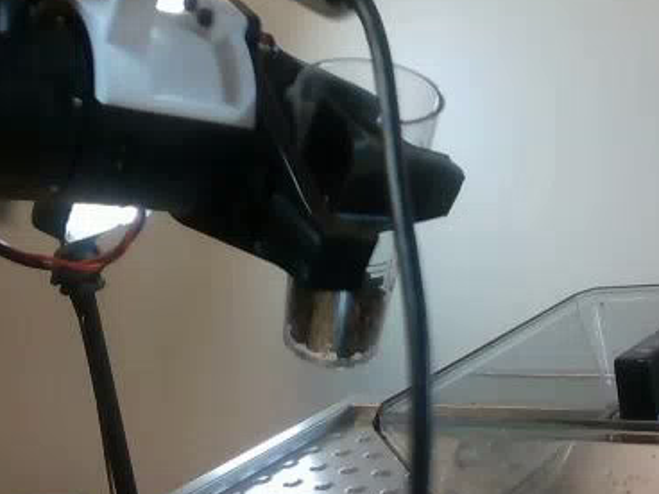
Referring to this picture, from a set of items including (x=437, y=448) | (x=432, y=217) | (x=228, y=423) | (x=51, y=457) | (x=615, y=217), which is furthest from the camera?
(x=51, y=457)

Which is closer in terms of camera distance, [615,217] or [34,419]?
[615,217]

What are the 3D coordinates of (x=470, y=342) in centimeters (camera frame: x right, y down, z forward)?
(16.3, 11.1, 125.4)

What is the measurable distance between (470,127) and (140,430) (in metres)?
0.76

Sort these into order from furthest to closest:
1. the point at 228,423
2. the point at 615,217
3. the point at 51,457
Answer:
the point at 51,457 → the point at 228,423 → the point at 615,217

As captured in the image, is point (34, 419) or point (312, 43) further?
point (34, 419)

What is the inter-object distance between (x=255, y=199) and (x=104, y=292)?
1334mm

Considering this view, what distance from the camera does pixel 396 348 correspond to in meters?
1.32

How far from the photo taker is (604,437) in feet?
0.97

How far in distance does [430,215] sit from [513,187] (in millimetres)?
814

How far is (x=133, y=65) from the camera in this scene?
1.061 feet

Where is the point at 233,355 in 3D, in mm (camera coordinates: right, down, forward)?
(-132, 149, 1502)

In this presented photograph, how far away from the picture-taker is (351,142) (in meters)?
0.33

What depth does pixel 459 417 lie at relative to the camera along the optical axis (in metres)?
0.32

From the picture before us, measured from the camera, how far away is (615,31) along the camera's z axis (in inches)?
42.83

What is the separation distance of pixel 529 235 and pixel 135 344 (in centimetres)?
69.1

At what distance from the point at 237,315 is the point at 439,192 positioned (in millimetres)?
1116

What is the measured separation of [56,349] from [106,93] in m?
1.57

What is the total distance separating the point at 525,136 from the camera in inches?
45.83

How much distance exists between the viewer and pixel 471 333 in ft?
4.11

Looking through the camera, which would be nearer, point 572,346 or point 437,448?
point 437,448

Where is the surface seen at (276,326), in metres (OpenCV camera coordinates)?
(-0.070, 0.105, 1.439)

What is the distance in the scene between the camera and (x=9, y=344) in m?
1.90
